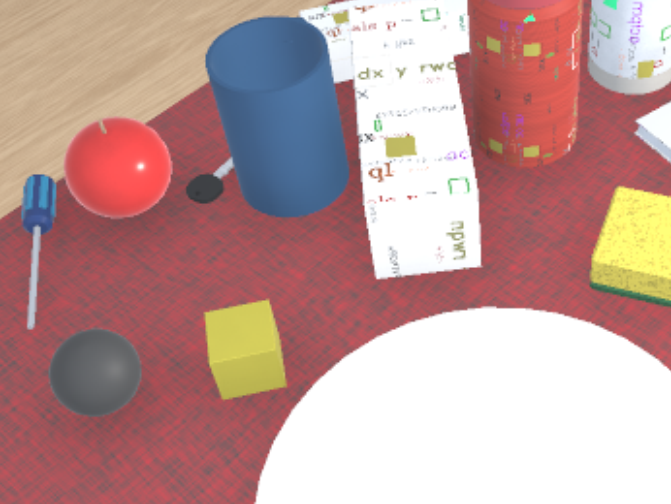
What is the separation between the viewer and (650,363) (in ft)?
1.92

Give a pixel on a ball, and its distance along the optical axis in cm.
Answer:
[95, 373], 60.4 cm

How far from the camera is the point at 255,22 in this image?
0.69 metres

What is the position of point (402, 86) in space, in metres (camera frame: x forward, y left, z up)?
(0.690, -0.043, 0.107)

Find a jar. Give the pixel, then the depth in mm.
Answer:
[524, 45], 640 mm

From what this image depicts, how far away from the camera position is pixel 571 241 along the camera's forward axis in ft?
2.22

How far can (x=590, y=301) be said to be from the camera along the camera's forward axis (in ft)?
2.11

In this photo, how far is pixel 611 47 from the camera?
2.423 feet

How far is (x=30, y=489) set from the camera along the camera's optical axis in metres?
0.61

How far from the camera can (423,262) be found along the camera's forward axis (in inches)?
26.24

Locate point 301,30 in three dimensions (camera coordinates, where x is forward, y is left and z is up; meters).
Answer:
(0.688, 0.021, 0.141)

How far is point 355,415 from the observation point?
1.965 ft
